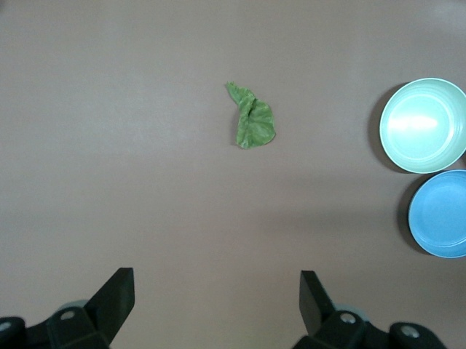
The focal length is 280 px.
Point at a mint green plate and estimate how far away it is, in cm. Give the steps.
Location: (423, 121)
Edges: (422, 78), (422, 172)
Apparent span = 172 - 78 = 94 px
Physical span ~ 19.7 cm
Depth = focal length * physical span / apparent span = 280 * 19.7 / 94 = 58.7 cm
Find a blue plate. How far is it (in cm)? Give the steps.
Location: (437, 209)
Edges: (437, 174), (437, 255)
Apparent span = 255 - 174 = 81 px
Physical span ~ 18.2 cm
Depth = focal length * physical span / apparent span = 280 * 18.2 / 81 = 62.9 cm
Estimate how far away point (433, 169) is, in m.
0.603
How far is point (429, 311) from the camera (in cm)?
66.1
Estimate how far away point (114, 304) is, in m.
0.127
